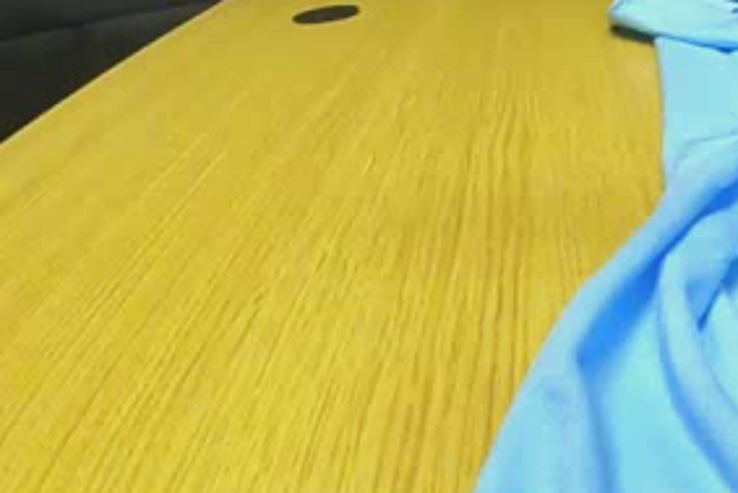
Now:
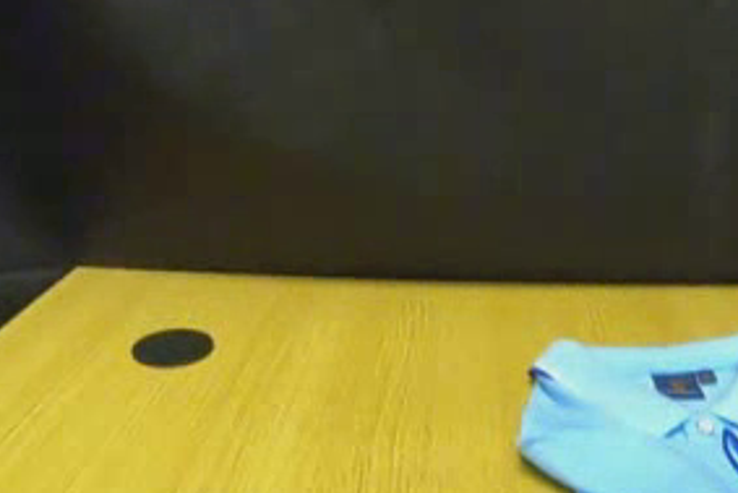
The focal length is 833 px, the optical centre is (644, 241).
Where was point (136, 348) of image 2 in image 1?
[293, 18]
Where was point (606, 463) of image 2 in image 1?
[674, 14]
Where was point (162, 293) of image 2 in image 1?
out of view
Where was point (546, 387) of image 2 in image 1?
out of view
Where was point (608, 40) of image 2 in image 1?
out of view
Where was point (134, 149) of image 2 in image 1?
out of view
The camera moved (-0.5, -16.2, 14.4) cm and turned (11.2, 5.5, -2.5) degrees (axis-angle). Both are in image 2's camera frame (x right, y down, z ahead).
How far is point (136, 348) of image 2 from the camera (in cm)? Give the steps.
In image 1: (293, 18)
Lens distortion: too large to triangulate
Depth ~ 43.2 cm
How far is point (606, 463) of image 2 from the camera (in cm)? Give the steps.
In image 1: (674, 14)
Lens distortion: too large to triangulate
Depth ~ 35.9 cm
